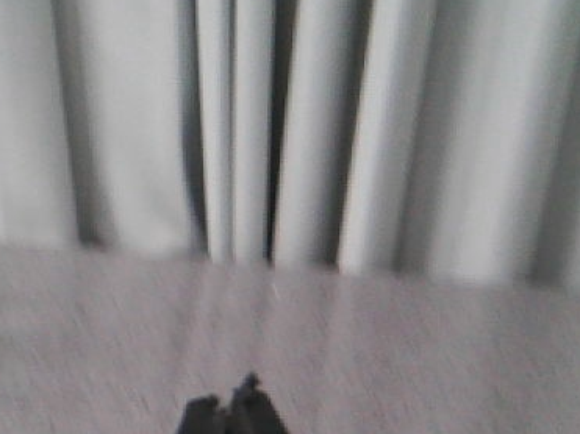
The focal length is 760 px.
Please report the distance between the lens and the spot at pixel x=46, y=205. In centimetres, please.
Approximately 65.1 cm.
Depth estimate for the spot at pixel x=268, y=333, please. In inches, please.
Approximately 20.4 in.
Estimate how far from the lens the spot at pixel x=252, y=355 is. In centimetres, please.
Approximately 48.3 cm.
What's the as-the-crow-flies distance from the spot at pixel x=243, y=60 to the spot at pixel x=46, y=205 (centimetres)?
Approximately 21.0 cm.
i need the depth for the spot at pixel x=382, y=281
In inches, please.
Approximately 25.2 in.
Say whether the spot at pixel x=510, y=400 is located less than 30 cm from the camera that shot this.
Nope.
